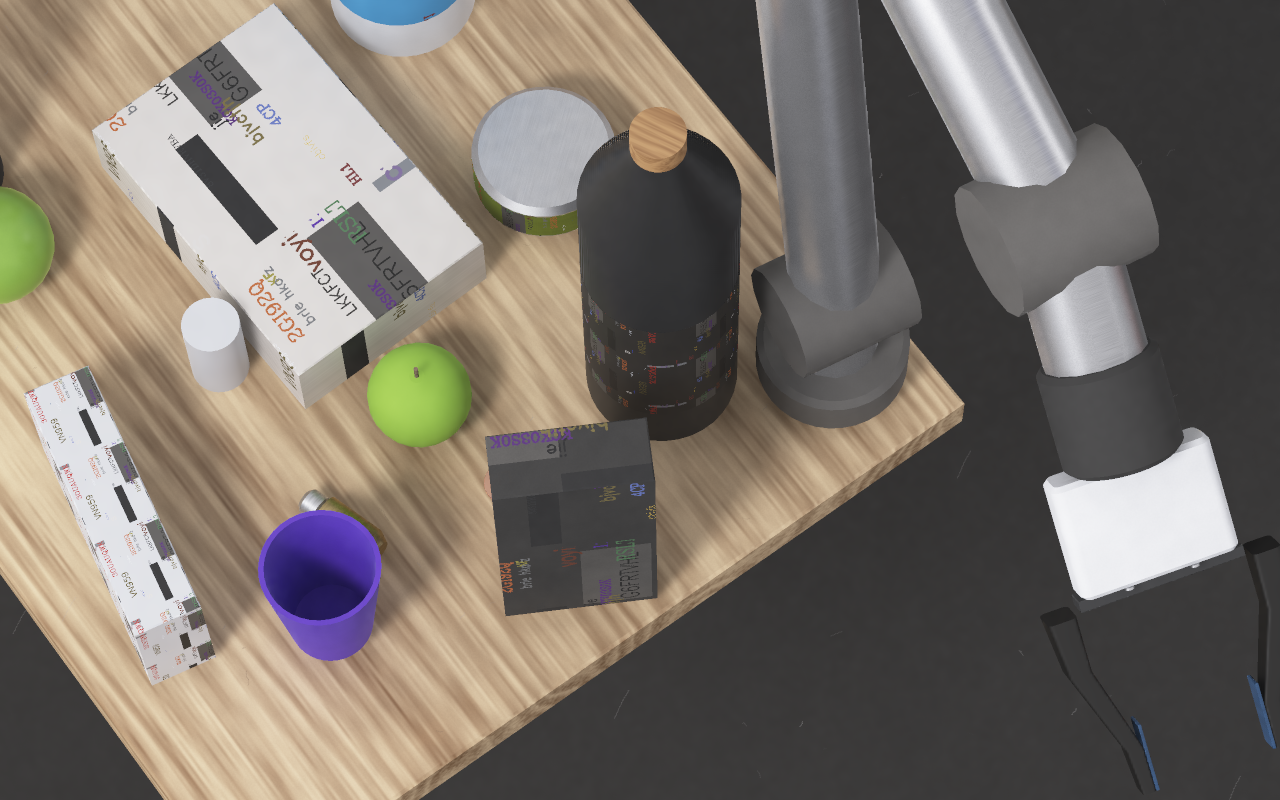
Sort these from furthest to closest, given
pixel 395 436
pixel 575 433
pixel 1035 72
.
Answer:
pixel 395 436 → pixel 575 433 → pixel 1035 72

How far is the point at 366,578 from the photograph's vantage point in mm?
2460

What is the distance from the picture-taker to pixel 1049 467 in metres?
3.393

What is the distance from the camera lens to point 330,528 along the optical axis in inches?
95.94

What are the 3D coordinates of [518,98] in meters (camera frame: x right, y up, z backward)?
(-0.071, 0.177, -2.580)

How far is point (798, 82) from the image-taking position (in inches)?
88.75

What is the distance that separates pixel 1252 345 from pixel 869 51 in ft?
1.288

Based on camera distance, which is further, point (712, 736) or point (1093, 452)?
point (712, 736)

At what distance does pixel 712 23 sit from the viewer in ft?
11.635

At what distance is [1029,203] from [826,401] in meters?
0.475

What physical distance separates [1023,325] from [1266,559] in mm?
1320

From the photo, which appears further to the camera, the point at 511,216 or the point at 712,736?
the point at 712,736

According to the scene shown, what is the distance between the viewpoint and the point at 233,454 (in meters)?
2.532

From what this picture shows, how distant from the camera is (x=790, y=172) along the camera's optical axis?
2331mm

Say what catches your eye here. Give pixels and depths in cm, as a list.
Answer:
- cup (322, 581): 249.1 cm

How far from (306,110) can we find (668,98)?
0.220m

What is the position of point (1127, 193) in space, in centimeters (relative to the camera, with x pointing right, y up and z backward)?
(22.8, 9.6, -204.9)

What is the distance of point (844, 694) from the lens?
332.2 cm
